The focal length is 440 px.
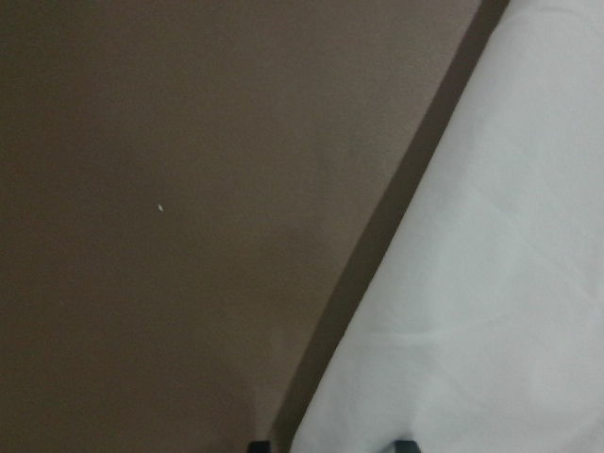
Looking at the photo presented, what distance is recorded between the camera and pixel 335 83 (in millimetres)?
169

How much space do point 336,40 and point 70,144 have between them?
102 mm

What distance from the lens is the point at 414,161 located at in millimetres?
177

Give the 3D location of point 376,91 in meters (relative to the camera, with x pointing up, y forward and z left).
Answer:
(0.054, 0.173, -0.029)

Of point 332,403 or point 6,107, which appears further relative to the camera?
point 332,403

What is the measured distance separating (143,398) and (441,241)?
121 mm

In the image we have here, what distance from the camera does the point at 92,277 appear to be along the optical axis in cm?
14.4

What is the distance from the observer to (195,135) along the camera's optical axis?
15.4 centimetres

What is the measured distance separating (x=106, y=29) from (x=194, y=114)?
0.039 m

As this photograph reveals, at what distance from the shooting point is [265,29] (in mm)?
161

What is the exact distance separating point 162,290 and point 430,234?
101 mm

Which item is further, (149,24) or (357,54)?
(357,54)

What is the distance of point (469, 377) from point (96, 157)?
6.16 inches

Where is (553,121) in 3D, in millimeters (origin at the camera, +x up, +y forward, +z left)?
(44, 178, -102)

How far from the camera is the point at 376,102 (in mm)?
173

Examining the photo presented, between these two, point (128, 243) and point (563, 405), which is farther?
point (563, 405)

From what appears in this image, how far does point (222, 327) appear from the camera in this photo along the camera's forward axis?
156mm

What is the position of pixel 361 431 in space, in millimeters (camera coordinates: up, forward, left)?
(-73, 158, -21)

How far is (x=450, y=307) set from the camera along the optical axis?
0.553 feet

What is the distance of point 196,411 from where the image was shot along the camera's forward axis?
0.154 meters

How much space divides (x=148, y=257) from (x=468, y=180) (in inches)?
4.81
